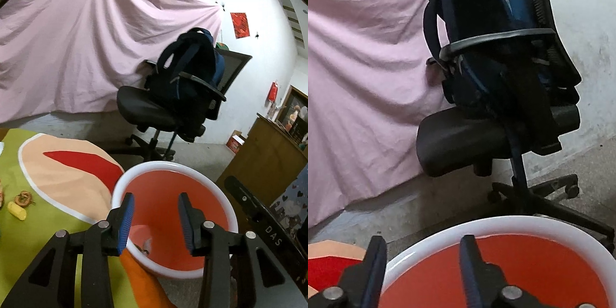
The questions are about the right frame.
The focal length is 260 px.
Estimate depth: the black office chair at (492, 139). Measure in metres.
roughly 0.544 metres

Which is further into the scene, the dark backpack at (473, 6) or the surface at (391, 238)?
the surface at (391, 238)

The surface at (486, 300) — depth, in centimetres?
roughly 7.5 centimetres

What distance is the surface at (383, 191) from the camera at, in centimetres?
roughly 103.2 centimetres

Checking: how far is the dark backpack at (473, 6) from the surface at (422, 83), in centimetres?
roughly 50.5 centimetres

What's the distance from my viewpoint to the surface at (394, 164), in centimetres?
roughly 102.5 centimetres

